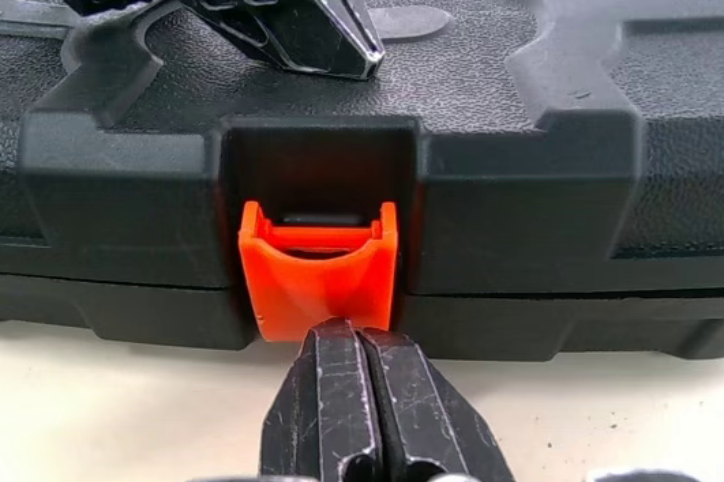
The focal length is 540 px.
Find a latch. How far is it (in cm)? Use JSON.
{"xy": [317, 267], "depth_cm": 9.0}
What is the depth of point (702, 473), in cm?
11.6
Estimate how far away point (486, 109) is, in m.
0.098
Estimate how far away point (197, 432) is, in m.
0.126
